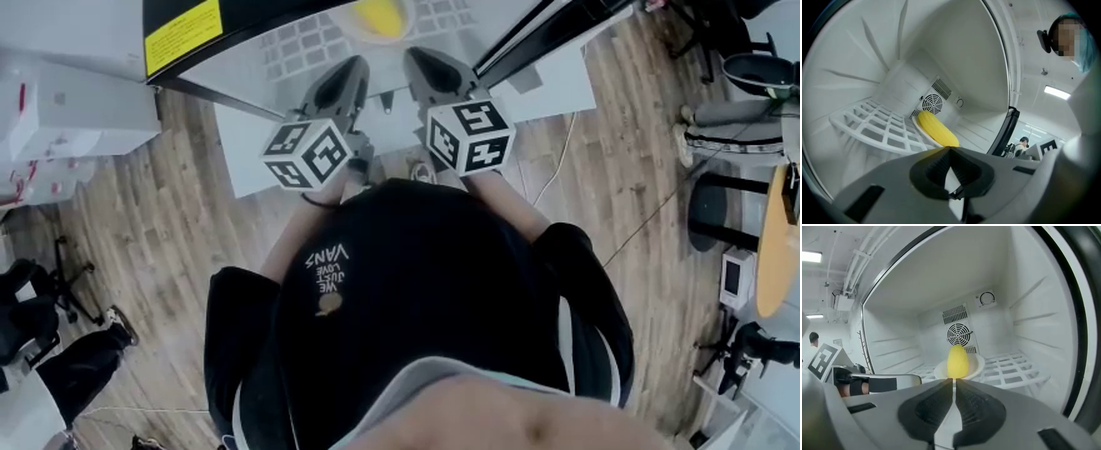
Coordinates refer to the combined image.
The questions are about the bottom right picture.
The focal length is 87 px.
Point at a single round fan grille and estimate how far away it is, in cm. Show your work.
Position in the image: (959, 334)
Edge pixels: (947, 333), (969, 335)
Size in the image = sqrt((969 - 947)**2 + (335 - 333)**2) = 22 px
Actual size ~ 7.9 cm
Distance = focal length * actual size / size in the image = 87 * 7.9 / 22 = 31.2 cm
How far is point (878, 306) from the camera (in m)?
0.20
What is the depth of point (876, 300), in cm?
17.8
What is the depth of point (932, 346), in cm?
34.0
